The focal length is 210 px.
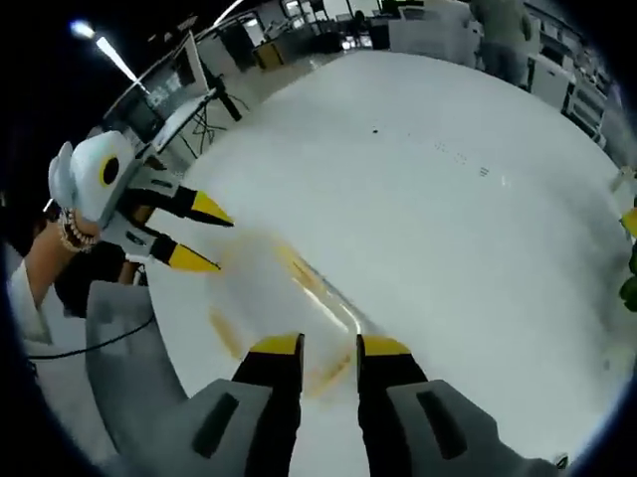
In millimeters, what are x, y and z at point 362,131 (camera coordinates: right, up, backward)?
(71, 215, -367)

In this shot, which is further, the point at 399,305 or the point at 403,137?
the point at 403,137

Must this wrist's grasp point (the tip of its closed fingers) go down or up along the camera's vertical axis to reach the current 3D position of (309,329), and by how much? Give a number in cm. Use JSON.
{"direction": "down", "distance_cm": 5.0}

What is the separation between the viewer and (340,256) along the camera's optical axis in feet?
0.878

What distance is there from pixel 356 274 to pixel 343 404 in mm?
159

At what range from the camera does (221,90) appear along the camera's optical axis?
22.74 inches

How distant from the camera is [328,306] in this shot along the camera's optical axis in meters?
0.244

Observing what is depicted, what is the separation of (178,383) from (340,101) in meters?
0.724

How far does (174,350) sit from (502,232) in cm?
56.1

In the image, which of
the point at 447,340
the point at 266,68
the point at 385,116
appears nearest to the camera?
the point at 447,340

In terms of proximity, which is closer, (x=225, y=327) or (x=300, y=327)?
(x=300, y=327)

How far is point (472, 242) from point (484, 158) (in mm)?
174

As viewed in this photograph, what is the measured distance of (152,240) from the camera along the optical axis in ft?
0.486

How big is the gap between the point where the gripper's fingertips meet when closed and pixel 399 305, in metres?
0.118

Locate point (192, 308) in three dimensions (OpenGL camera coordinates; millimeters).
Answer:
(-233, -117, -302)

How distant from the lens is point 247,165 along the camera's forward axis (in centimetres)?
42.8

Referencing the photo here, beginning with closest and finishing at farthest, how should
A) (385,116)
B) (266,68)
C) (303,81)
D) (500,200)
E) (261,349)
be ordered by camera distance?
(261,349) < (500,200) < (385,116) < (303,81) < (266,68)

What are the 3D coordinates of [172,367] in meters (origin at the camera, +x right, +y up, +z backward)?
(-0.299, -0.244, -0.274)

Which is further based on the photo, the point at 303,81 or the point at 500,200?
the point at 303,81

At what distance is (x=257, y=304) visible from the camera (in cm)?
27.2

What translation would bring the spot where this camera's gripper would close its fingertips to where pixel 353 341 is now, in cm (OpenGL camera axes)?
(2.0, -5.6, -9.0)

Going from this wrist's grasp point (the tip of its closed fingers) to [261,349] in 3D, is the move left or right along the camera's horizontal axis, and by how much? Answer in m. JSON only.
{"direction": "left", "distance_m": 0.041}

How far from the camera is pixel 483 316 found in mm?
181

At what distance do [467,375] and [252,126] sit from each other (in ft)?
2.341

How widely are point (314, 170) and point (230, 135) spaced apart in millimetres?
401

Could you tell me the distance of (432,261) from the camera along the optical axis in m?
0.229

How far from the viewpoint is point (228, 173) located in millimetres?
442
